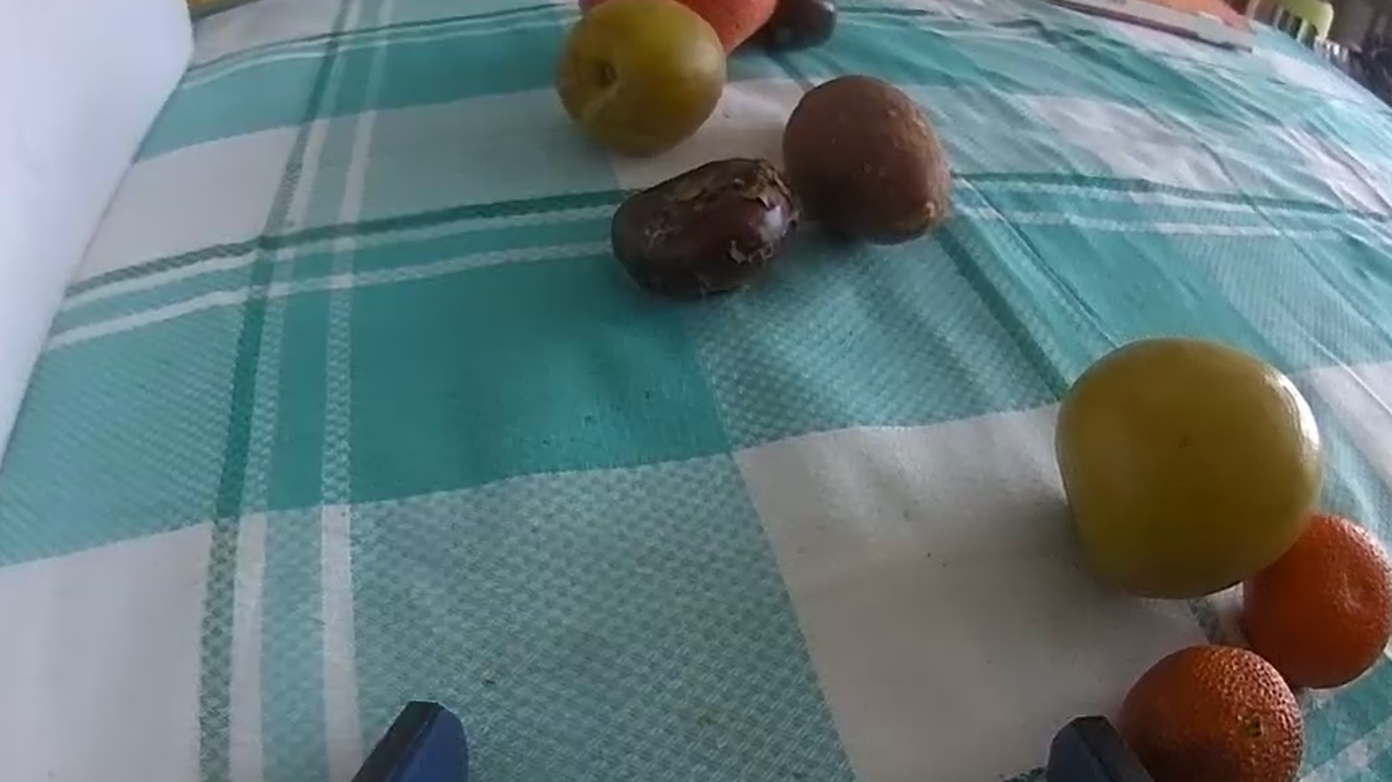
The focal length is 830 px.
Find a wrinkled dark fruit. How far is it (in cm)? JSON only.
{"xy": [703, 226], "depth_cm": 16.9}
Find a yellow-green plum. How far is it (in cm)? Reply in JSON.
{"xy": [637, 70], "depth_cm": 20.5}
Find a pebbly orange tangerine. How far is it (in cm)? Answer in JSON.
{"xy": [1213, 734], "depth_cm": 10.5}
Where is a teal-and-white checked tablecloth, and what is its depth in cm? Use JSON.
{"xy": [562, 467], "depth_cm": 15.2}
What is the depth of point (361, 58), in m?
0.27
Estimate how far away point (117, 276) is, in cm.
17.5
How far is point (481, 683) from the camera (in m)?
0.12
